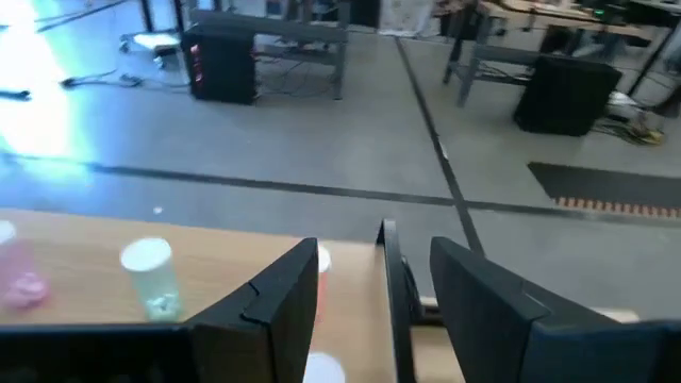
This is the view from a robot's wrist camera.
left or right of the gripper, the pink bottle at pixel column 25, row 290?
left
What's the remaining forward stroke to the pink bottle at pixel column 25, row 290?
9.7 centimetres
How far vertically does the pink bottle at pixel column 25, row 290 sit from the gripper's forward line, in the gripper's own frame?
down: 8.8 centimetres
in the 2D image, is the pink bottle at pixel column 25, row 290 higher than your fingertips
no
